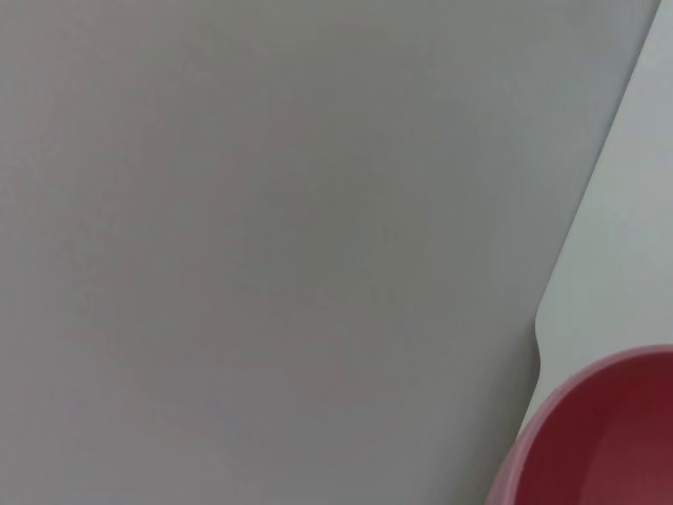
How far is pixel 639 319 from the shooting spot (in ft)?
1.374

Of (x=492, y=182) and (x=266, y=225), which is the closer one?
(x=266, y=225)

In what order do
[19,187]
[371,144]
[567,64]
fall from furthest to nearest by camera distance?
[567,64]
[371,144]
[19,187]

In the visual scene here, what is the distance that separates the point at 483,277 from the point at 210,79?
240 millimetres

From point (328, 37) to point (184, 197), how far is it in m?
0.139

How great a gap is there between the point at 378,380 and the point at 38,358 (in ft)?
0.668

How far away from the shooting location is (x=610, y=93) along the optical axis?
56.0cm

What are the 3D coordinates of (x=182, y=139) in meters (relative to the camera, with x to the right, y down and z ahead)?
(-0.079, -0.062, 0.345)

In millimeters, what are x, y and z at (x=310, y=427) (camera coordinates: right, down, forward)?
(-11, 104, 385)

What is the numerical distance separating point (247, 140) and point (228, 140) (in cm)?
1.2

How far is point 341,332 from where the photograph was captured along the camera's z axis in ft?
1.306

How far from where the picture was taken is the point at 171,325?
339 millimetres

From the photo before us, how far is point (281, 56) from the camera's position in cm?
37.8

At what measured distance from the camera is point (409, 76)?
1.418ft

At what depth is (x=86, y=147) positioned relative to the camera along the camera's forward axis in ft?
1.046

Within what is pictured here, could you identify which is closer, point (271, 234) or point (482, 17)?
point (271, 234)

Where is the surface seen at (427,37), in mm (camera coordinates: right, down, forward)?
(67, -150, 442)

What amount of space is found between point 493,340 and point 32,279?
31.5cm

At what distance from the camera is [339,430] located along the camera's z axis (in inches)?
15.61

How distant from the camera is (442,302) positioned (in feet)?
1.463

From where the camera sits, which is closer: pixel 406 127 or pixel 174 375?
pixel 174 375

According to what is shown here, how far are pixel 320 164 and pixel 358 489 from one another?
0.670ft

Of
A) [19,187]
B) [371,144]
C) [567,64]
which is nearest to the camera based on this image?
[19,187]
